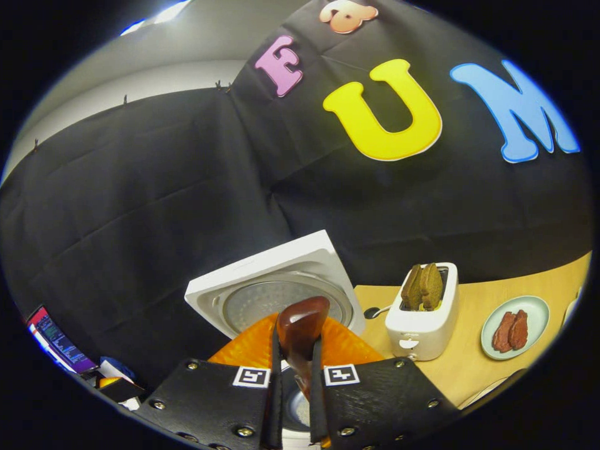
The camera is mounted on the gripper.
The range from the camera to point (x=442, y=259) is 487 millimetres.
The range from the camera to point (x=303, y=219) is 884 millimetres.
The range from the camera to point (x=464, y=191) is 375 millimetres.
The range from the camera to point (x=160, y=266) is 748 millimetres.
